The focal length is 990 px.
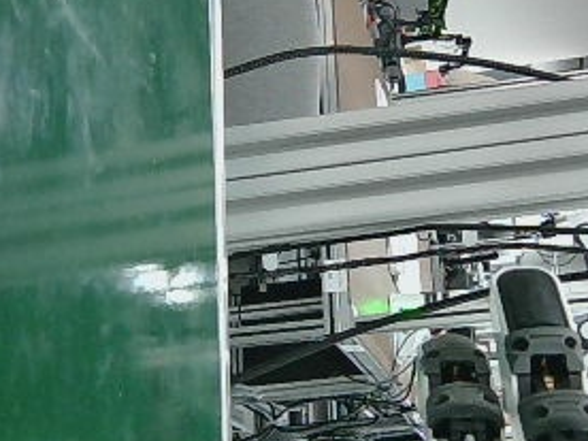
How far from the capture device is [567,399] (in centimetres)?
20.3

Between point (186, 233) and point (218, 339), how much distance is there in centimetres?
4.6

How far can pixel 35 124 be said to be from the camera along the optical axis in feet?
0.706

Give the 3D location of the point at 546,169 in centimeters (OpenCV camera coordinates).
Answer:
(12.6, -2.6, 48.8)

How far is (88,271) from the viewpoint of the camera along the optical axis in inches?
9.26

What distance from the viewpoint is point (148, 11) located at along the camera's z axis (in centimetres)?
30.6

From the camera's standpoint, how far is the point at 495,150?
495mm

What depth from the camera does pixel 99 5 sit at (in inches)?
10.34

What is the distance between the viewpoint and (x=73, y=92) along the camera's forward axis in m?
0.238

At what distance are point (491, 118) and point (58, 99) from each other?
1.030ft

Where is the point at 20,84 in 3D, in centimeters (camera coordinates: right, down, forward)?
(-5.6, -2.8, 20.9)

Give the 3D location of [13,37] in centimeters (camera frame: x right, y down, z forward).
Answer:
(-5.7, -3.8, 20.9)

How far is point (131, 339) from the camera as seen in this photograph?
0.857 ft

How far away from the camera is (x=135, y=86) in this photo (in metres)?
0.284
